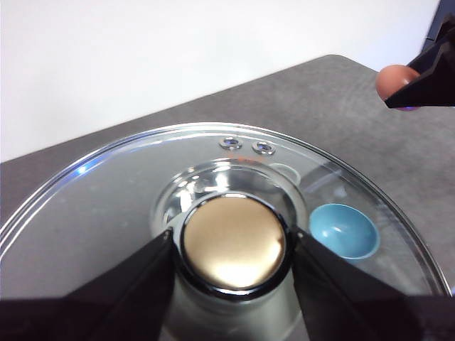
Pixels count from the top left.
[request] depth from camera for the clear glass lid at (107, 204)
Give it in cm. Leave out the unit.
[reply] 18.7
